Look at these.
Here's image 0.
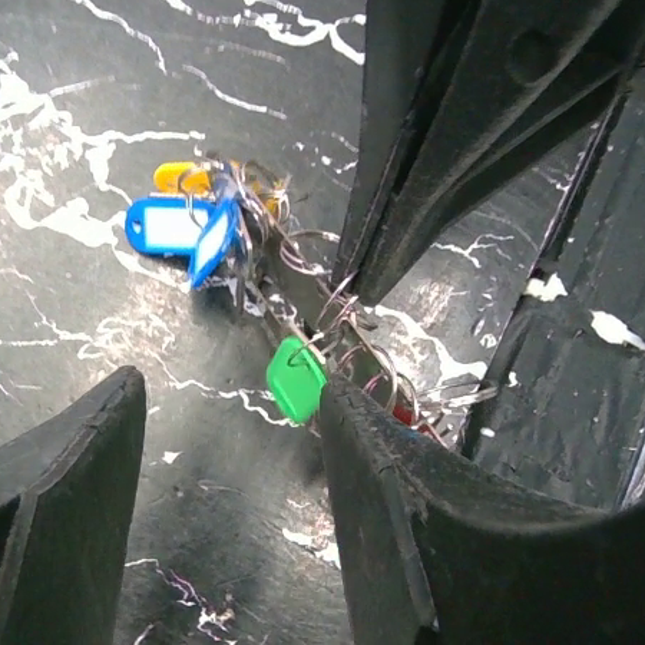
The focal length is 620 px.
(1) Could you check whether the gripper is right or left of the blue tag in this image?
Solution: right
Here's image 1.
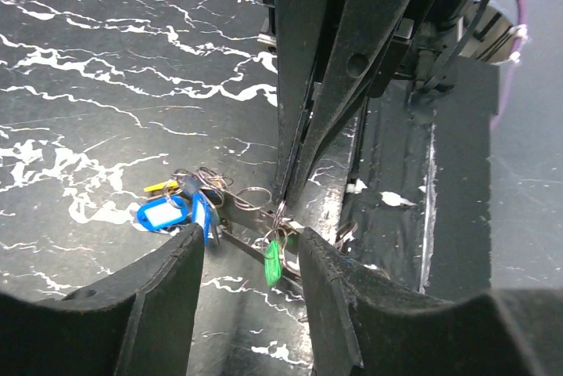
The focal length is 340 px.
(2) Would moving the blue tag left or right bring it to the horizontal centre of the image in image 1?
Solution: right
